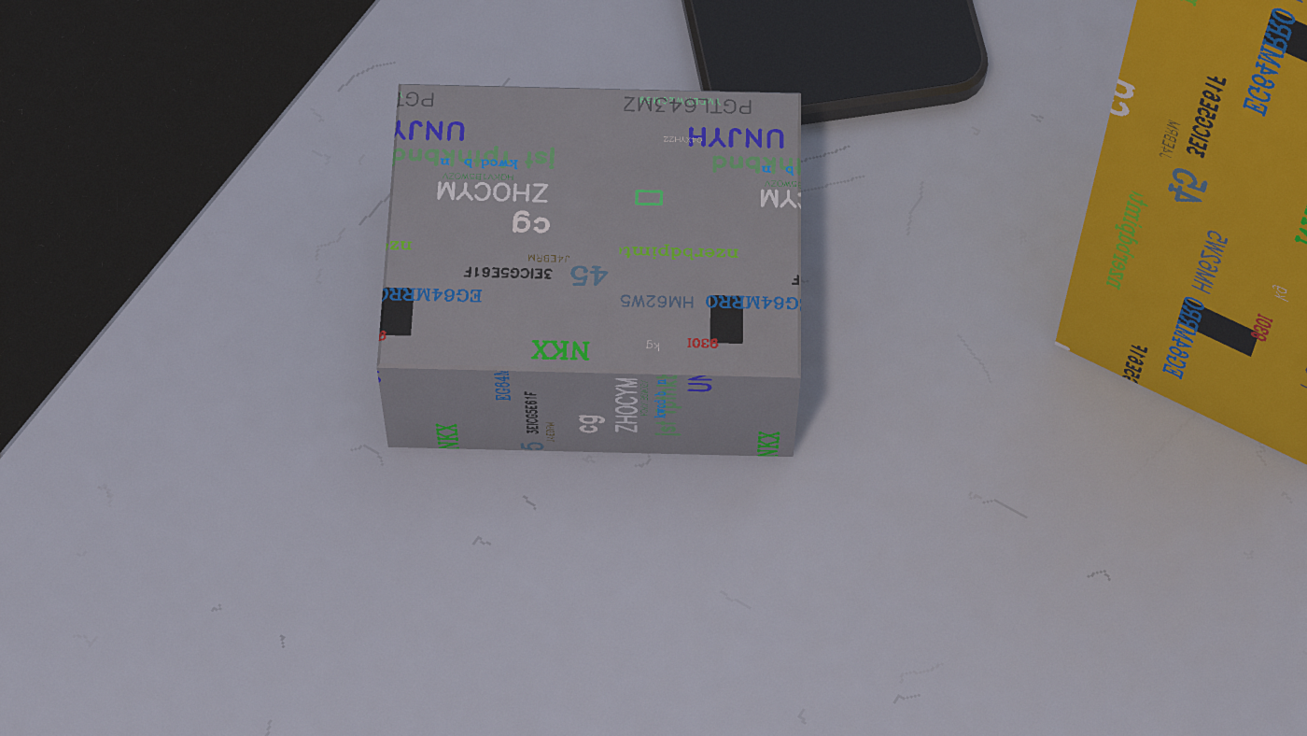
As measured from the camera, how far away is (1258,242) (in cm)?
71.9

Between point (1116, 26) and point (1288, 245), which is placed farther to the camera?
point (1116, 26)

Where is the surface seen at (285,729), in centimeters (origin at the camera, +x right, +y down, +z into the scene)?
(-8.9, 8.7, 74.8)

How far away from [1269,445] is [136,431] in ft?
0.940

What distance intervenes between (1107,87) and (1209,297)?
0.366 feet

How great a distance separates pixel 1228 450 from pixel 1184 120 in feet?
0.398

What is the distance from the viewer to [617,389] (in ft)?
2.480

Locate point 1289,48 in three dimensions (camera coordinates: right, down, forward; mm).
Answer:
(134, -68, 657)

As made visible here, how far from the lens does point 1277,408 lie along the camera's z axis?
0.771m

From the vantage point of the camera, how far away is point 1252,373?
2.506 feet

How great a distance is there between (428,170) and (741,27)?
111mm

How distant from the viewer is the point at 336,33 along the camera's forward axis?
1.757m

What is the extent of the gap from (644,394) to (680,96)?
0.267ft

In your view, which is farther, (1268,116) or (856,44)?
(856,44)

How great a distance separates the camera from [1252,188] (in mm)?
703

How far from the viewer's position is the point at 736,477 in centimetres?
78.2

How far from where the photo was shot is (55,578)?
2.518ft

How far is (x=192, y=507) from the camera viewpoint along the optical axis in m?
0.777

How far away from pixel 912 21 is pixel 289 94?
943mm

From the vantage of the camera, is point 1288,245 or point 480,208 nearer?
point 1288,245

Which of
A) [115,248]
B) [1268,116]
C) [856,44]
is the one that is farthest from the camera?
[115,248]

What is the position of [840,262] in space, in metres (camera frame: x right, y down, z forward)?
(0.049, -0.027, 0.814)

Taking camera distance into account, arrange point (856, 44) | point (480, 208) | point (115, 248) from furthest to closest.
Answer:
point (115, 248)
point (856, 44)
point (480, 208)
